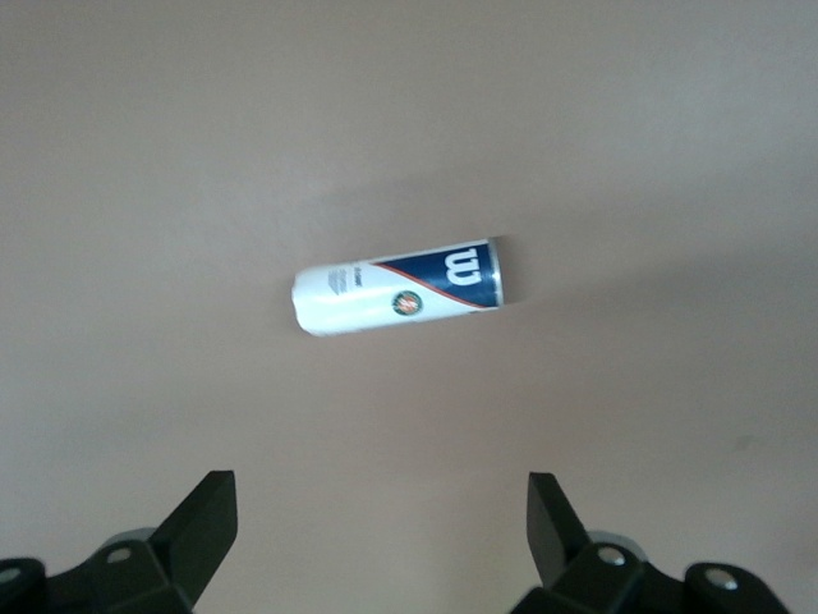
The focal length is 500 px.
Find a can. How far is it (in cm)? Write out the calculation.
Pixel: (444, 282)
Endpoints: (294, 306), (500, 272)
Span in the image = sqrt((500 - 294)^2 + (306 - 272)^2) = 209 px
Actual span ≈ 20.9 cm
Depth = focal length * actual span / span in the image = 500 * 20.9 / 209 = 50.0 cm
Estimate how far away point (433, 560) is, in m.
0.629
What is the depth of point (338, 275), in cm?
50.4
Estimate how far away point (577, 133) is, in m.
0.513
